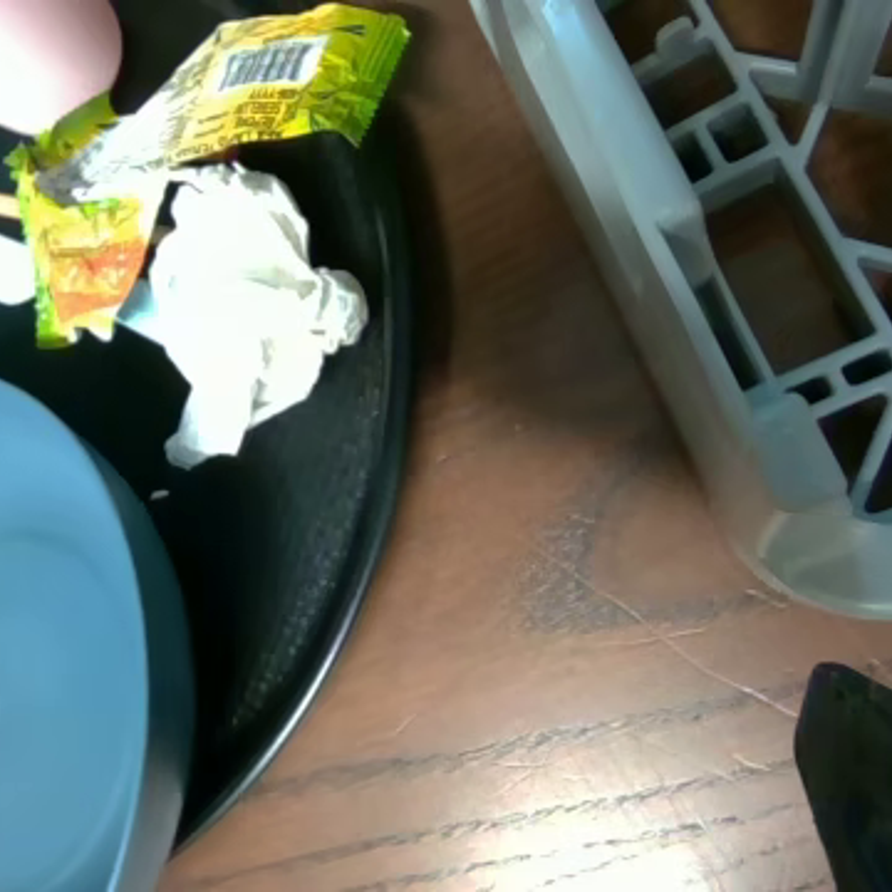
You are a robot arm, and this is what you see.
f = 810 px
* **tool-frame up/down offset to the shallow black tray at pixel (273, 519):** down 48mm
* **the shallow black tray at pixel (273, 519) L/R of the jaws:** left
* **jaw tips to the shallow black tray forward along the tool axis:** 134mm
